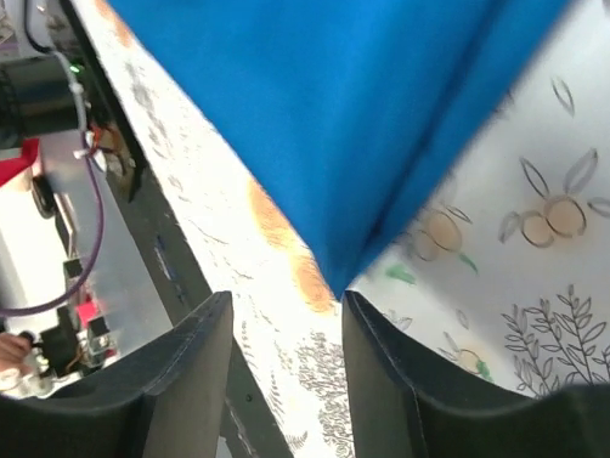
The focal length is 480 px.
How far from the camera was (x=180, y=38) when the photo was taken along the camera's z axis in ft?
0.701

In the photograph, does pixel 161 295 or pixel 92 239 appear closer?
pixel 161 295

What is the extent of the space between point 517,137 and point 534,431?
3.66 inches

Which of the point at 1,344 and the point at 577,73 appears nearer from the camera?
the point at 577,73

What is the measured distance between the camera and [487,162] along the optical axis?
0.411 feet

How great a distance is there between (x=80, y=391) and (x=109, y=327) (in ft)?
2.406

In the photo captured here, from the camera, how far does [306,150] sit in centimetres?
17.0

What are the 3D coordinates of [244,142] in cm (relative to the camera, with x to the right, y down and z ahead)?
(-2.4, -3.5, 19.4)

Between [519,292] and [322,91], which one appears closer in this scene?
[519,292]

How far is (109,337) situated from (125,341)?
0.132m

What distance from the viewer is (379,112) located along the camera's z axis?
13.7cm

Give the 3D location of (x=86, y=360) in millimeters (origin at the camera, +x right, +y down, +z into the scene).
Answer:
(-433, 260, 923)

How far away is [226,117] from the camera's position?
199mm

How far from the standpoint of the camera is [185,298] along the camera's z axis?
1.218 feet

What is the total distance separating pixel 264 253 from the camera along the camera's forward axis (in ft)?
0.784

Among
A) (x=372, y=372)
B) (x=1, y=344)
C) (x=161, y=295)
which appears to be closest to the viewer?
(x=372, y=372)

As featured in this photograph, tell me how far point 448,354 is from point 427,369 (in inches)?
3.08

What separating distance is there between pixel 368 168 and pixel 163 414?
0.098 metres

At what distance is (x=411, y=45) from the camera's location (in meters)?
0.123

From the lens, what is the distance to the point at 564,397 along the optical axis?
3.5cm

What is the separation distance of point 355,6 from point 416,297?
3.64 inches

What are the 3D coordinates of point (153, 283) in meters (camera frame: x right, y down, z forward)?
(-0.138, 0.050, 0.431)

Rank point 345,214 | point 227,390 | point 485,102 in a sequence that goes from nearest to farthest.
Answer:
point 485,102 < point 345,214 < point 227,390
